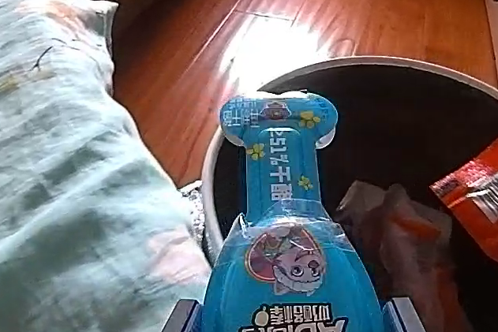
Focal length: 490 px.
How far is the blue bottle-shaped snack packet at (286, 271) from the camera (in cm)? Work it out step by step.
Actual size ≈ 3.9 cm
Edge pixels: (209, 278), (363, 265)
Size in the image = sqrt((363 - 209)^2 + (278 - 265)^2) = 155 px
Distance from the camera = focal length * actual size / size in the image = 490 * 3.9 / 155 = 12.3 cm
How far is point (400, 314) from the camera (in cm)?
10.9
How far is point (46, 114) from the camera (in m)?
0.208
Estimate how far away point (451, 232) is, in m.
0.335
